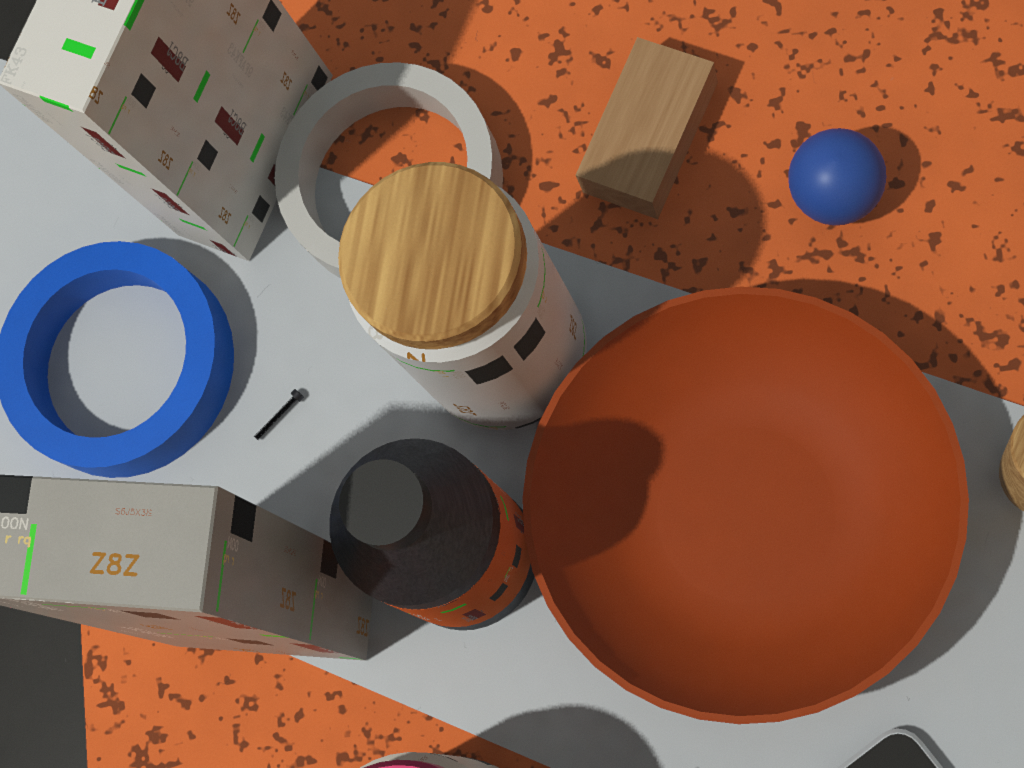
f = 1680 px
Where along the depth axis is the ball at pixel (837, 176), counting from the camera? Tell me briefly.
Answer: 67.4 cm from the camera.
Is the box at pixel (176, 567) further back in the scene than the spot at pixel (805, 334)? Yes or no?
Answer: No
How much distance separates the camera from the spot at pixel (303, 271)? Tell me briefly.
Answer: Close to 75.0 cm.
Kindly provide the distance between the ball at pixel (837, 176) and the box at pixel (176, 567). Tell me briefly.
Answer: Approximately 31.1 cm.
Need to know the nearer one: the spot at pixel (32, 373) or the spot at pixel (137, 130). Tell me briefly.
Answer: The spot at pixel (137, 130) is closest.
